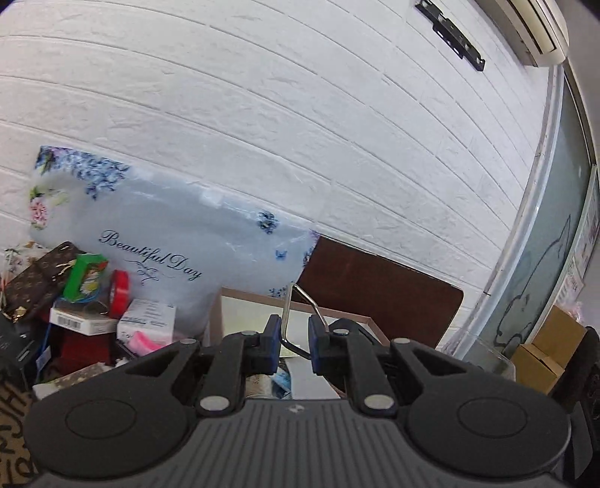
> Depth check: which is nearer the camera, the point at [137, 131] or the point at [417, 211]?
the point at [137, 131]
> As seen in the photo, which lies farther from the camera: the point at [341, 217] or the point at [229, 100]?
the point at [341, 217]
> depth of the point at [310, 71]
~37.8cm
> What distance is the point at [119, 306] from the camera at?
~33.1cm
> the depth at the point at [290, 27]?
~33.6cm
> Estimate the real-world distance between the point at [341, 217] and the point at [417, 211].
~18.9cm
